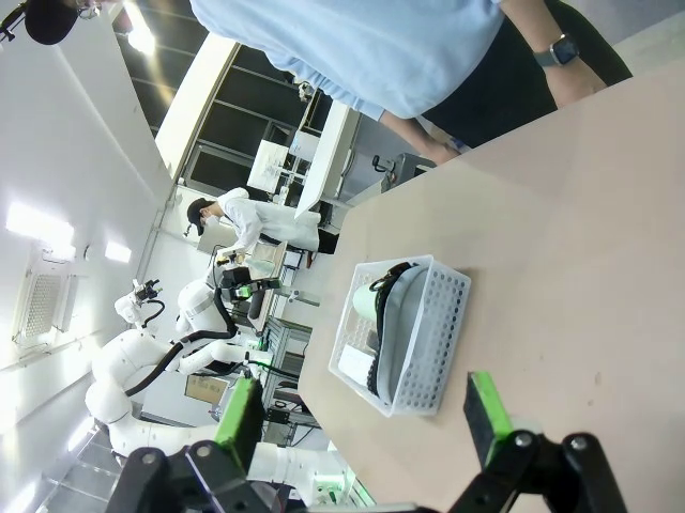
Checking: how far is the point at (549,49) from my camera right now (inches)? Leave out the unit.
16.2

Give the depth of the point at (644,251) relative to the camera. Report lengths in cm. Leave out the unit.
26.2

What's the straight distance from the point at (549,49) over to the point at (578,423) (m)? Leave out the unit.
0.456

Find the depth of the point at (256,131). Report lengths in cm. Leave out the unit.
481.6

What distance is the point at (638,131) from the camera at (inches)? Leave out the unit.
11.1

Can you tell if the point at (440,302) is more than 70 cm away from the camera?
No.

